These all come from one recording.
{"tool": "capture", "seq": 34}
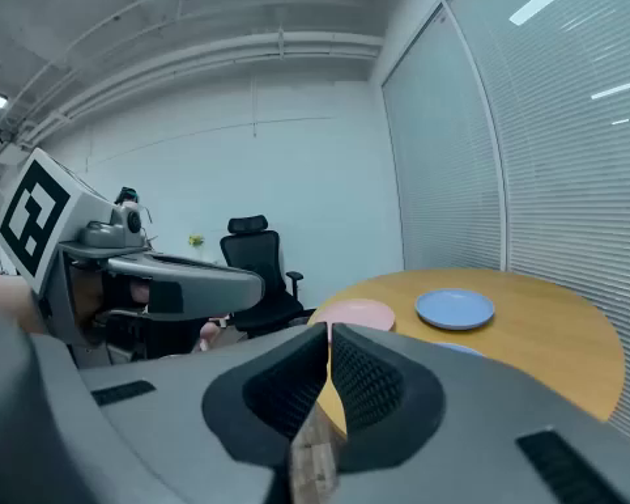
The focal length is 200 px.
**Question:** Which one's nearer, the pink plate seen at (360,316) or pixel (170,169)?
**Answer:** pink plate seen at (360,316)

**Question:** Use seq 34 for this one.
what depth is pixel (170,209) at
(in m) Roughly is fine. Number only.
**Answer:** 2.0

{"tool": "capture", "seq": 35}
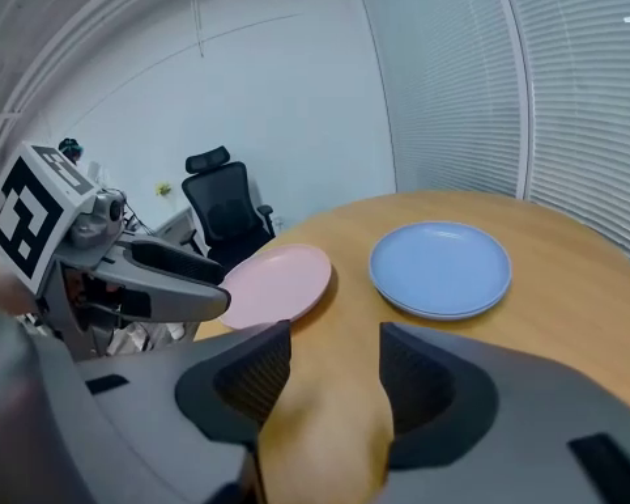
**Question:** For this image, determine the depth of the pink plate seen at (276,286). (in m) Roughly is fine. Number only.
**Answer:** 0.4

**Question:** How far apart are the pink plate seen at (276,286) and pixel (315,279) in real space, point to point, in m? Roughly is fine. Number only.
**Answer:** 0.1

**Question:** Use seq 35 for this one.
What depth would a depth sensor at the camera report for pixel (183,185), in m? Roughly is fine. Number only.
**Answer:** 1.4

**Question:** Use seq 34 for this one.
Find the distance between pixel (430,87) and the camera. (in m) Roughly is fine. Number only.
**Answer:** 1.1

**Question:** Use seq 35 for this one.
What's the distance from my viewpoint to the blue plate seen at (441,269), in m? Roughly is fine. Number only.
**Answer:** 0.3

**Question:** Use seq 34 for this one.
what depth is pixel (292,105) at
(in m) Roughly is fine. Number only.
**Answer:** 1.9

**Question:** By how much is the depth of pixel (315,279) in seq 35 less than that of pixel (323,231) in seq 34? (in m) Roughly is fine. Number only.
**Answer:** 1.7

